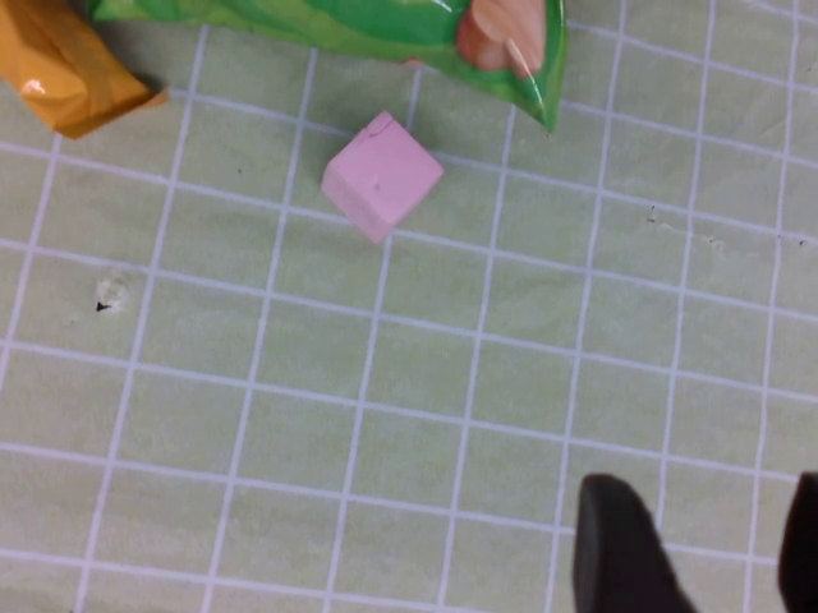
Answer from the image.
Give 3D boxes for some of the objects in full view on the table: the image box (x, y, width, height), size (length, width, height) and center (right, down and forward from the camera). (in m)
1. pink cube: [322, 112, 122, 132]; [0.037, 0.037, 0.035]; [-0.013, -0.052, 0.333] m

